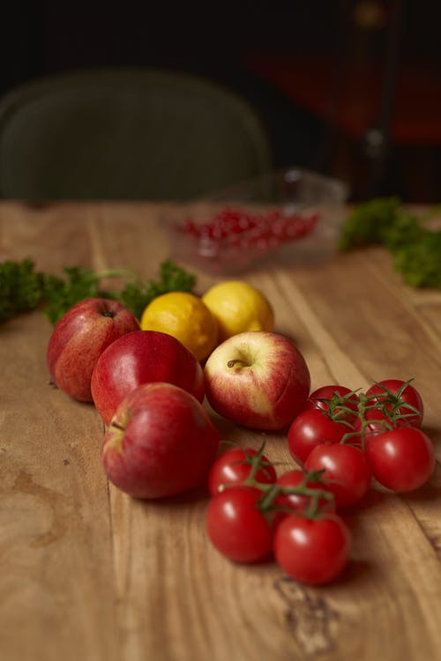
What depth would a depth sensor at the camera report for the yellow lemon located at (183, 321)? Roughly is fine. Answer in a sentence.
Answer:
From the viewpoint of this photo, the yellow lemon located at (183, 321) is 93 cm away.
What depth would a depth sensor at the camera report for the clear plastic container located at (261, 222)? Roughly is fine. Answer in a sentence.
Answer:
From the viewpoint of this photo, the clear plastic container located at (261, 222) is 119 cm away.
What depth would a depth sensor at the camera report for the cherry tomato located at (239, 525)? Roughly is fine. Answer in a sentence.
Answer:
From the viewpoint of this photo, the cherry tomato located at (239, 525) is 69 cm away.
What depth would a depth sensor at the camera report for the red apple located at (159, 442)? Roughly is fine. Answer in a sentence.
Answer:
From the viewpoint of this photo, the red apple located at (159, 442) is 73 cm away.
